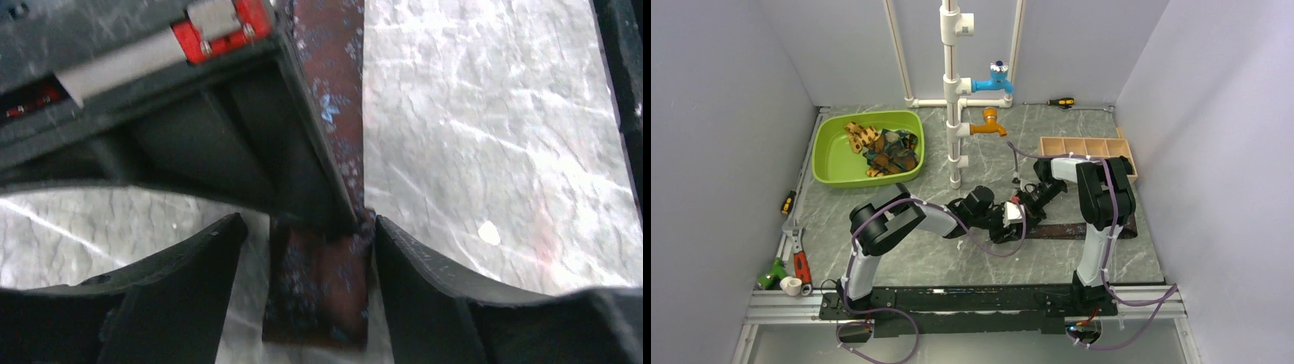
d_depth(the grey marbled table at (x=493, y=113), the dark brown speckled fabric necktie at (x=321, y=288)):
3.2cm.
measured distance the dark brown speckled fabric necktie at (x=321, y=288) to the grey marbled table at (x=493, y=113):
12.4cm.
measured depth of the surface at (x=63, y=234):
15.3cm.
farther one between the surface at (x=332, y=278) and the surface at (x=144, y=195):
The surface at (x=144, y=195).
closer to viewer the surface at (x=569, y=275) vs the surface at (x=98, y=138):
The surface at (x=98, y=138).
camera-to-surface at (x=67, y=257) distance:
15.1cm.
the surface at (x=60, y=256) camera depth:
15.1cm.
